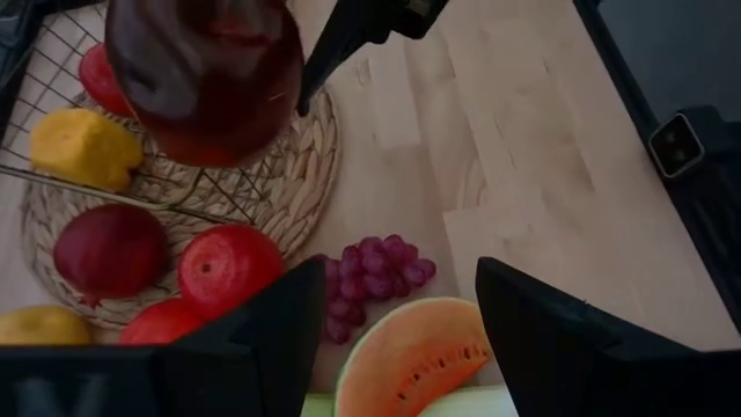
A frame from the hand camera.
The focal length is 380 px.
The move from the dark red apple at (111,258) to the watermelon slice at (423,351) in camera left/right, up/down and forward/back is 9.7 inches to the right, 2.5 inches down and 1.0 inches back.
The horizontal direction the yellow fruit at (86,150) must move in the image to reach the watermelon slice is right.
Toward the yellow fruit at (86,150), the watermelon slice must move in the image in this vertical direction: up.
